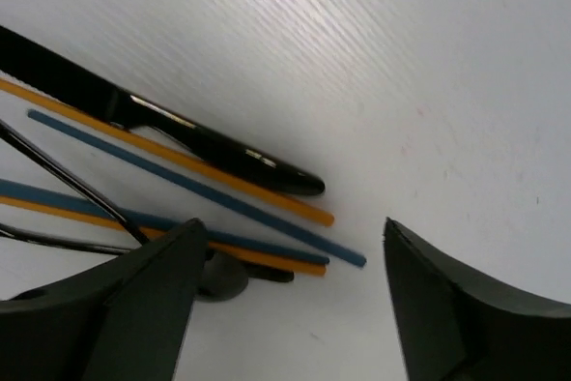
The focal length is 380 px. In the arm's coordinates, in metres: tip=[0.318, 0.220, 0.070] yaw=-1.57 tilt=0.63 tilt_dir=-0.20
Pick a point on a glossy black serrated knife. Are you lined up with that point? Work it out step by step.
Glossy black serrated knife: pixel (26, 61)
Spot straight below the gripper: (282, 190)
Gap right in the image ~ -0.113 m
Gap up in the image ~ 0.064 m
Image right, in the arm's axes = (cos(yaw), sin(yaw)) = (cos(-1.57), sin(-1.57)) = (0.001, -1.000)
Image up, in the arm's axes = (-sin(yaw), cos(yaw)) = (1.000, 0.001)
Move = gap right * image right + gap up * image up = -0.113 * (0.001, -1.000) + 0.064 * (1.000, 0.001) = (0.064, 0.113) m
Target = tip + move = (0.318, 0.220) + (0.064, 0.113) = (0.382, 0.333) m
Length of the move = sqrt(0.064**2 + 0.113**2) = 0.130 m
Lined up (within 0.02 m)? 0.130 >= 0.02, so no
